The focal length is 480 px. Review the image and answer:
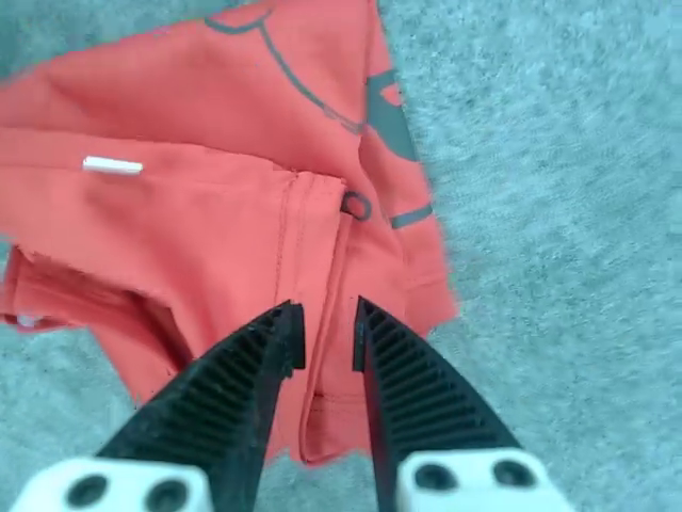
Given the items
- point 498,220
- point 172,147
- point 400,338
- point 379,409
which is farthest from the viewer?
point 498,220

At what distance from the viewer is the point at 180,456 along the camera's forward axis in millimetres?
81

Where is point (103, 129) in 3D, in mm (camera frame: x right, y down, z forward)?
(-76, -39, 159)

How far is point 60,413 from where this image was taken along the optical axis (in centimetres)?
21.7

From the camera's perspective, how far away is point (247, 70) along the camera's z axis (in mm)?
151

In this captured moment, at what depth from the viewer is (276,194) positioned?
0.514ft

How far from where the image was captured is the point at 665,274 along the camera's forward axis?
20.9 centimetres

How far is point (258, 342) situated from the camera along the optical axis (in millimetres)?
112

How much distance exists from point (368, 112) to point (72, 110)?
3.79 inches

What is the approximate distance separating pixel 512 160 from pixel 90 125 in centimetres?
15.0

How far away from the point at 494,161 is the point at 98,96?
0.460ft

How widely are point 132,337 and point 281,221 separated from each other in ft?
0.227

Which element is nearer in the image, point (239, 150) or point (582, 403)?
point (239, 150)

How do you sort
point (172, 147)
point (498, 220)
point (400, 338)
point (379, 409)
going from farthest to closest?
point (498, 220) > point (172, 147) > point (400, 338) > point (379, 409)

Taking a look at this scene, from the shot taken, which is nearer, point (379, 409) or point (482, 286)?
point (379, 409)

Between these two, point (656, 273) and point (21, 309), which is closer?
point (21, 309)

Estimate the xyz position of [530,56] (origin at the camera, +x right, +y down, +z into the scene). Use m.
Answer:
(0.068, -0.068, 0.170)

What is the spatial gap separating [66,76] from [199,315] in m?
0.087

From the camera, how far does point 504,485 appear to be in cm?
7.5

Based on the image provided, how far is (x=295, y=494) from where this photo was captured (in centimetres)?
24.6

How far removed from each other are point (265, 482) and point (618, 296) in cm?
18.7

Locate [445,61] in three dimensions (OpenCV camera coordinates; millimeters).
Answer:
(39, -66, 170)

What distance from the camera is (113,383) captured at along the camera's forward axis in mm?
213
